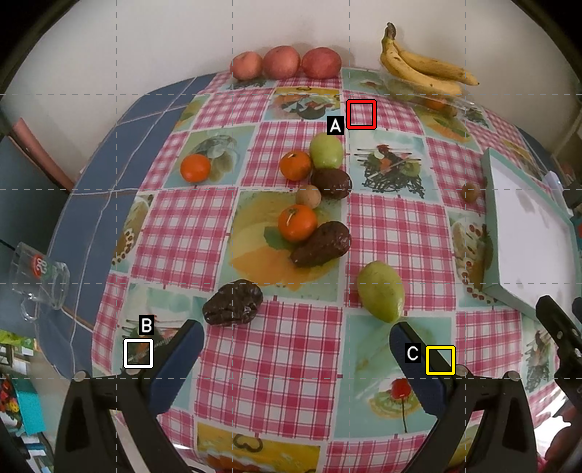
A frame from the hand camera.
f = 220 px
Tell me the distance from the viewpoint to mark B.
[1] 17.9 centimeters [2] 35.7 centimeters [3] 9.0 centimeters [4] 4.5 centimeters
[1]
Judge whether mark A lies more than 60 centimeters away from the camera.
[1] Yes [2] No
[2]
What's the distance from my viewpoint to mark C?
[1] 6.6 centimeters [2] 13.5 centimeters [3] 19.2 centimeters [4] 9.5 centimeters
[1]
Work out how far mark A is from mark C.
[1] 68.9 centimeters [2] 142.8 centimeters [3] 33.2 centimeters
[3]
